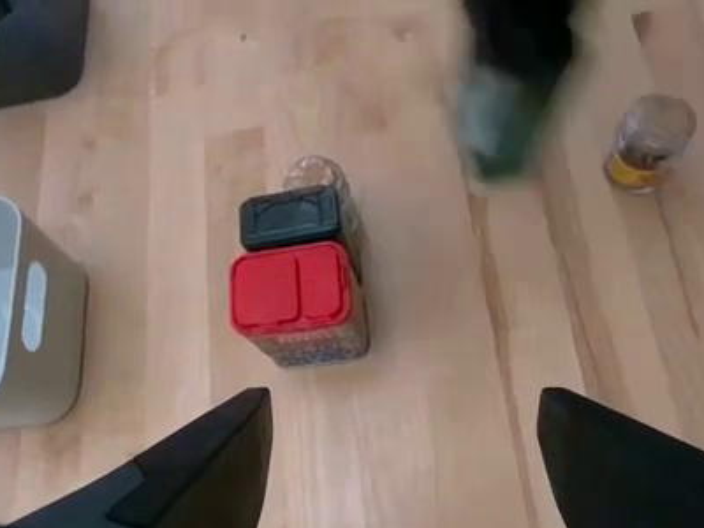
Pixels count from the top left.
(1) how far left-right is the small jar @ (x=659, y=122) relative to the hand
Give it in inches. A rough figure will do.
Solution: 7 inches right.
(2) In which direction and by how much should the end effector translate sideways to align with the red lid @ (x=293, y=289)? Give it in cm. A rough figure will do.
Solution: My estimate is 4 centimeters left.
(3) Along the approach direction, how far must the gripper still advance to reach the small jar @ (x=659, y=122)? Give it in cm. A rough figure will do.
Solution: Approx. 25 centimeters.
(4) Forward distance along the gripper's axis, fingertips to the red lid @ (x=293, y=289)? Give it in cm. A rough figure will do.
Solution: The red lid @ (x=293, y=289) is 19 centimeters ahead.
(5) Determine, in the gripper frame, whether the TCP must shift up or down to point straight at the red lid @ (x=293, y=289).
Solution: Move the gripper down.
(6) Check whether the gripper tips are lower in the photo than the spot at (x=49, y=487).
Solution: No.
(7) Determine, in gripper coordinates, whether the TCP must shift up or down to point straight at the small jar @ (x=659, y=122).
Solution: Move the gripper up.
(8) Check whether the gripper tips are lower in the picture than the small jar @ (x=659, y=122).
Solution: Yes.
